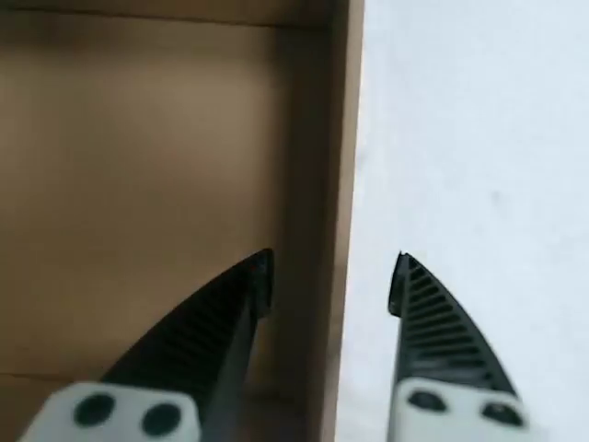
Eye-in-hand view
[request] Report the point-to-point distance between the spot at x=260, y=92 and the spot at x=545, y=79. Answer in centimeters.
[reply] Roughly 13.7 cm.
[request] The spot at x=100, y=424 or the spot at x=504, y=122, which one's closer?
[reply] The closer one is the spot at x=100, y=424.
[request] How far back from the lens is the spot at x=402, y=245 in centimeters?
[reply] The depth is 19.4 cm.
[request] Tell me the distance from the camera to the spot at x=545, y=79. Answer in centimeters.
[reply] Roughly 20.1 cm.
